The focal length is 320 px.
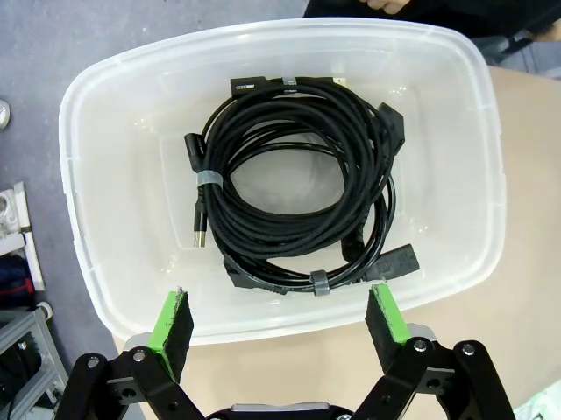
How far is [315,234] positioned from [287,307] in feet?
0.195

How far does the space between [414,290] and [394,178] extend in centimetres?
12.7

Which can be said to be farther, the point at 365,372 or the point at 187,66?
the point at 365,372

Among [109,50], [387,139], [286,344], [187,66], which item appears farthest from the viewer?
[109,50]

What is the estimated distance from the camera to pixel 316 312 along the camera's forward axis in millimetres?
224

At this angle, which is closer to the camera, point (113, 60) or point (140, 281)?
point (113, 60)

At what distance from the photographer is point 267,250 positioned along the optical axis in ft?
0.772

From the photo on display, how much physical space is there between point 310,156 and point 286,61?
0.313 feet

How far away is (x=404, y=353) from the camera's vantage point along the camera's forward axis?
8.9 cm

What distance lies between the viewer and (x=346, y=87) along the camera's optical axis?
263 millimetres

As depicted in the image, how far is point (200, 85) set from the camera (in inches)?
10.10

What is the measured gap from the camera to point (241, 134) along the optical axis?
265mm

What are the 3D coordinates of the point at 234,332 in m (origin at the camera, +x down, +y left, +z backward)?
(0.083, 0.032, -0.215)

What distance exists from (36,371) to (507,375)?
5.479ft

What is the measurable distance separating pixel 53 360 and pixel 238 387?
1.297 metres

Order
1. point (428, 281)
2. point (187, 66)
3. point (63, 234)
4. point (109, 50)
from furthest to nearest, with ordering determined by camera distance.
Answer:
point (63, 234) → point (109, 50) → point (428, 281) → point (187, 66)

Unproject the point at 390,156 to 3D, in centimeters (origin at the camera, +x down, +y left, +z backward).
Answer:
(-5.2, -9.7, -26.3)

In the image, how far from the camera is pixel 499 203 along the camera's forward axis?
21.5cm

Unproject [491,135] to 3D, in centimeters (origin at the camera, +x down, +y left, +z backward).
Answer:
(-6.5, -17.1, -21.0)

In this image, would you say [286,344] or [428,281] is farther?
[286,344]

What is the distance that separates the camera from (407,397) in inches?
2.77

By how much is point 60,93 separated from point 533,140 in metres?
1.545

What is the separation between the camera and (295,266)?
31.1cm
